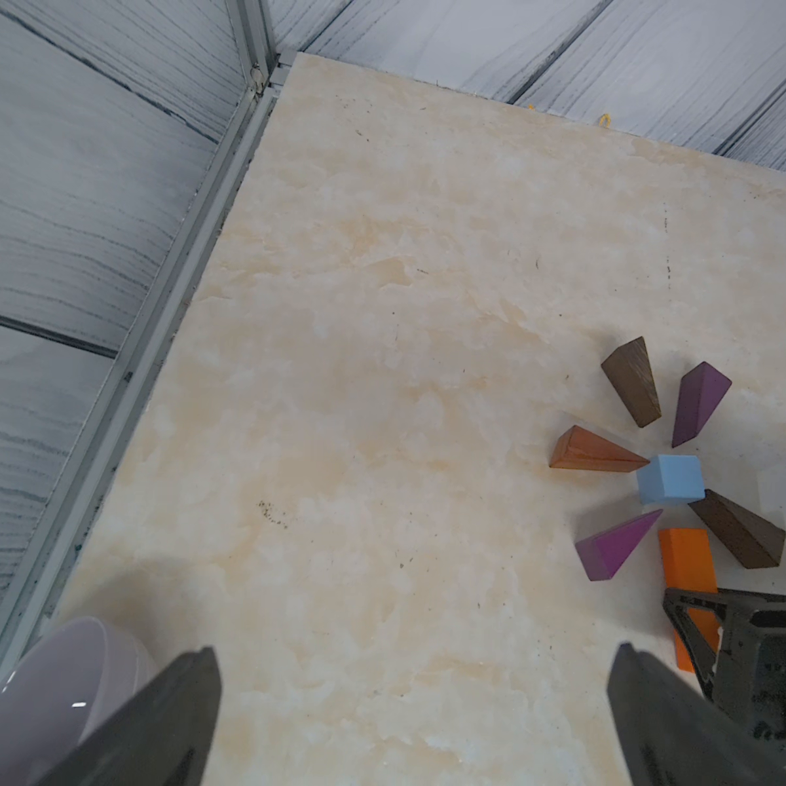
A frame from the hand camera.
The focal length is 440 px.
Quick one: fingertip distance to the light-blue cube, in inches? 11.2 inches, roughly.
